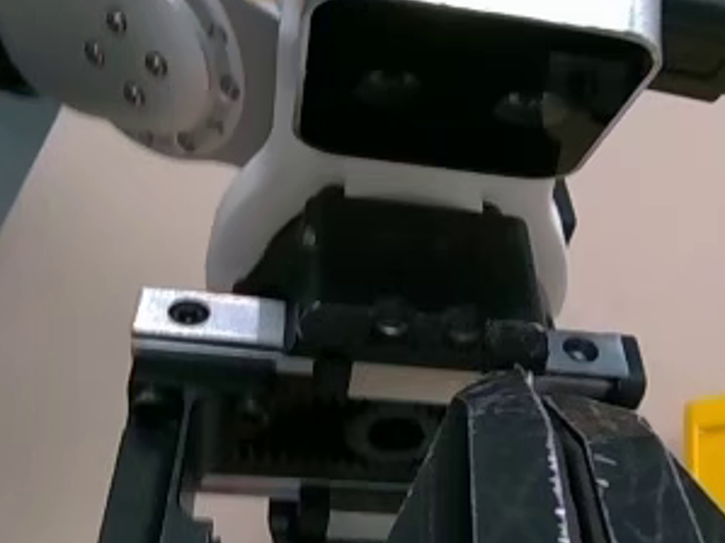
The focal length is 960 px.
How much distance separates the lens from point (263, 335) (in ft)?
0.442

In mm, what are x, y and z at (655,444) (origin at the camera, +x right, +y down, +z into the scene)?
(24, 14, 74)

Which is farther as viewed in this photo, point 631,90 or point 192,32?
point 192,32

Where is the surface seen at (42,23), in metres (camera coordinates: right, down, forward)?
(-0.071, -0.055, 0.230)

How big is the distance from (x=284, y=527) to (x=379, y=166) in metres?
0.065

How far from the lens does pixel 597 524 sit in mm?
66

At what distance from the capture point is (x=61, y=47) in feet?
0.758

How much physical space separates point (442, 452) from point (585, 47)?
0.053 meters

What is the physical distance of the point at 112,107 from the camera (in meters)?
0.238

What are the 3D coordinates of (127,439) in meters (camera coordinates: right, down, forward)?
(-0.032, 0.023, 0.135)

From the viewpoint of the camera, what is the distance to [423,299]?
0.132 metres

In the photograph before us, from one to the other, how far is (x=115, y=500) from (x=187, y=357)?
0.021 metres

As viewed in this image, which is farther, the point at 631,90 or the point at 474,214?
the point at 474,214

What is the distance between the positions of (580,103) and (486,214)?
0.031m

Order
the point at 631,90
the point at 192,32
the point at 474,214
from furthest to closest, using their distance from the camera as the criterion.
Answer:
the point at 192,32 → the point at 474,214 → the point at 631,90

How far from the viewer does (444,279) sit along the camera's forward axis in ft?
0.442

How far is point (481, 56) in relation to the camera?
111 millimetres

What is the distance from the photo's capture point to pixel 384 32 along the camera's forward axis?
0.351ft

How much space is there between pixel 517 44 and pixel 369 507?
0.081 metres

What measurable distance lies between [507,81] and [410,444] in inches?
2.35

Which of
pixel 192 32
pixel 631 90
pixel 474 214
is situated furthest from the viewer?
pixel 192 32

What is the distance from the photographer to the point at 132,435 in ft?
0.444
